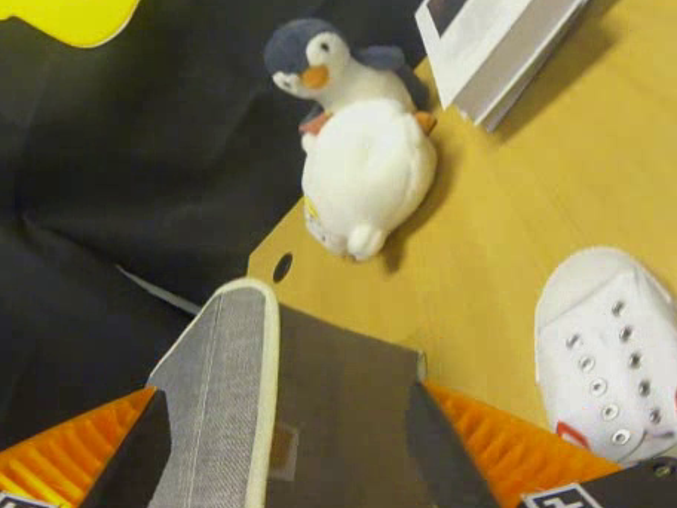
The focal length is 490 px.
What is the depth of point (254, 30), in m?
0.741
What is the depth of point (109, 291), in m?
1.043
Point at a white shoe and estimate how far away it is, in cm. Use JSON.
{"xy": [633, 334], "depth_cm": 17.0}
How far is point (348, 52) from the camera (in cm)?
53.9
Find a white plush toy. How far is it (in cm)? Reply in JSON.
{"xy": [368, 171], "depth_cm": 46.3}
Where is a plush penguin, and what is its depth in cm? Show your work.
Position in the image: (328, 75)
Edge pixels: (277, 85), (408, 69)
Span in pixels = sqrt((408 - 277)**2 + (85 - 69)**2) = 132 px
Actual span ~ 16.0 cm
Distance = focal length * actual span / span in pixels = 490 * 16.0 / 132 = 59.4 cm
